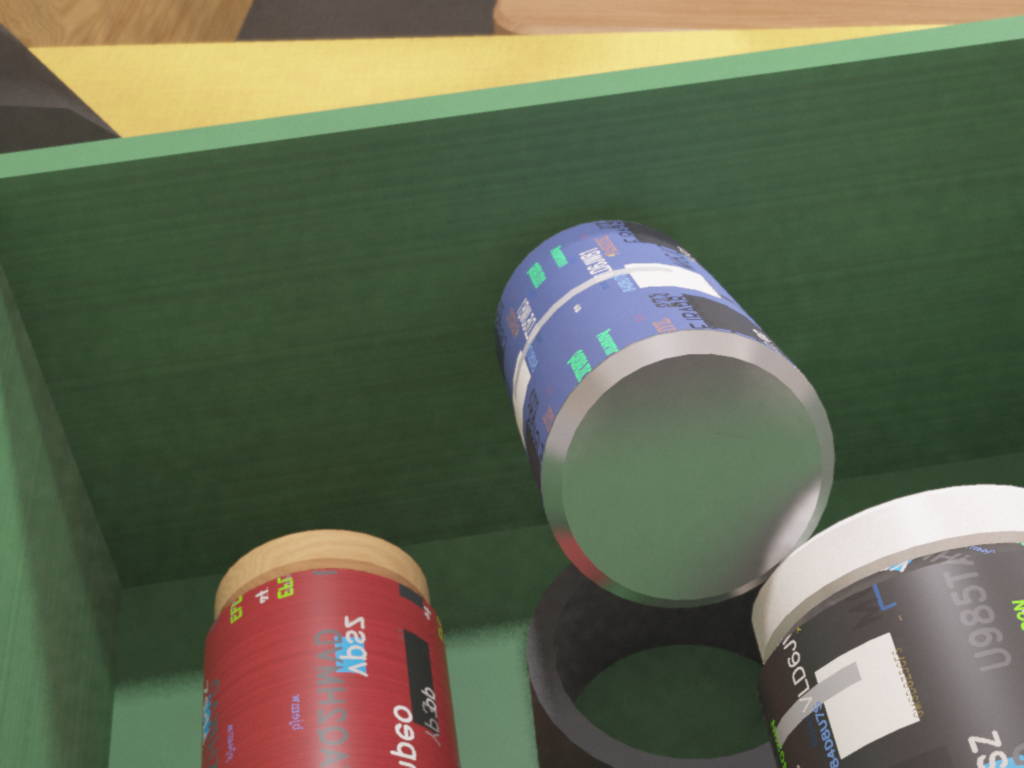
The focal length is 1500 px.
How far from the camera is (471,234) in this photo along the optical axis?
0.438 metres

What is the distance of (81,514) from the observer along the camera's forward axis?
472mm

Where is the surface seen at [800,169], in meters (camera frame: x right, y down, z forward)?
(0.084, -0.063, 0.438)

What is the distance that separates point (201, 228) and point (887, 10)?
916 millimetres

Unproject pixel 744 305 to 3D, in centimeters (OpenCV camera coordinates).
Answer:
(7.3, -2.5, 46.9)

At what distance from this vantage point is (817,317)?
477 millimetres

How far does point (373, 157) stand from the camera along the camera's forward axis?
1.365 ft

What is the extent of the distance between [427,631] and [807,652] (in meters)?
0.139

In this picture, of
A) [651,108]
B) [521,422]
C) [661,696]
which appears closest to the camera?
[521,422]

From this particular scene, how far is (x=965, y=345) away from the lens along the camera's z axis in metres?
0.494

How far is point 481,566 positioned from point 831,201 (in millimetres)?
169

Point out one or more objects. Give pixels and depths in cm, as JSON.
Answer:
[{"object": "jar", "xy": [326, 660], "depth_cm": 39.6}]

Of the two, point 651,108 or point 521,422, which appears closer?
point 521,422

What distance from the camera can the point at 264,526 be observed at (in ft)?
1.654

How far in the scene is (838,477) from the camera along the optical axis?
0.527m

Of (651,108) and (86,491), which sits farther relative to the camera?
(86,491)

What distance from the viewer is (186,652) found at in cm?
49.1

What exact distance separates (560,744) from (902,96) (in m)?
0.206
